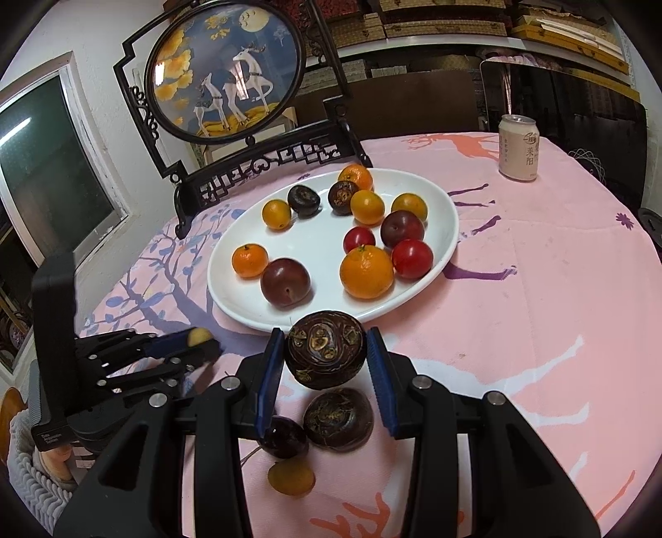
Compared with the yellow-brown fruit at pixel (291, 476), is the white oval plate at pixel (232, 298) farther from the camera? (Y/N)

Y

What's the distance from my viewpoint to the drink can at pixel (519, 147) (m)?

0.240 m

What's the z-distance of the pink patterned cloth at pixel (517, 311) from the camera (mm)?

150 mm

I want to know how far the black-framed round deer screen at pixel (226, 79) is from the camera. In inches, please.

13.1 in

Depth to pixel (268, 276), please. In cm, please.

19.8 cm

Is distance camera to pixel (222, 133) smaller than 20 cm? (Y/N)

N

